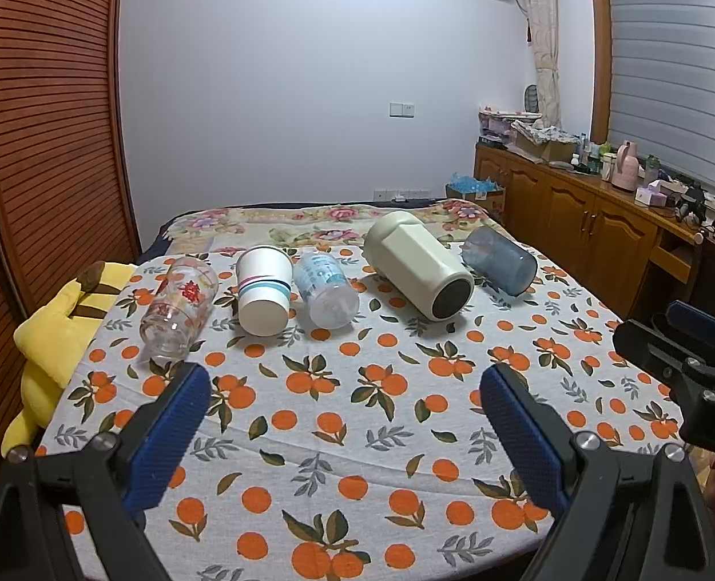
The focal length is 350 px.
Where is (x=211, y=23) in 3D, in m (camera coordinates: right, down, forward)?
(-0.872, -1.599, 1.524)

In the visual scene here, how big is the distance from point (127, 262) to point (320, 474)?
1.243 meters

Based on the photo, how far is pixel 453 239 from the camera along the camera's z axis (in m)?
1.313

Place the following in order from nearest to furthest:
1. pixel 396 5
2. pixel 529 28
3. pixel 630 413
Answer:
pixel 630 413 < pixel 396 5 < pixel 529 28

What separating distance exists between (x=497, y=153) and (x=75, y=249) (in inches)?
91.03

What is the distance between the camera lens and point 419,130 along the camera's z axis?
2.196 m

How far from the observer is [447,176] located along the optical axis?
241.8 centimetres

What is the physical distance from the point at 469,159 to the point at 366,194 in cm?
82.1

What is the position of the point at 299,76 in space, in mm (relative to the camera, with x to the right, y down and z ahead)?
(-351, -1306, 1851)

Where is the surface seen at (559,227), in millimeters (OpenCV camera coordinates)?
(1070, -318, 1614)

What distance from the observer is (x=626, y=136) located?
1467 mm

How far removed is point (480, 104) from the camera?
217.1 centimetres

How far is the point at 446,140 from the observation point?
7.449 ft

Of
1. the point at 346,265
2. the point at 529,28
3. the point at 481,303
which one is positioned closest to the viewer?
the point at 481,303

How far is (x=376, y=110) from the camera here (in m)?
2.066

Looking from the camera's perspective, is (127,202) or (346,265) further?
(127,202)

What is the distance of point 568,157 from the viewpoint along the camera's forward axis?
65.46 inches

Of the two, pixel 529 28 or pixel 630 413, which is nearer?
pixel 630 413

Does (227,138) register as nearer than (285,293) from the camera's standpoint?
No

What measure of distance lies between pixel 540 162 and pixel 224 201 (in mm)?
1975

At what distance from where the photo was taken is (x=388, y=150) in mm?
2231

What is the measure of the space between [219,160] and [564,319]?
2.152 metres

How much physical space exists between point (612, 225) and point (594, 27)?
131.1 cm
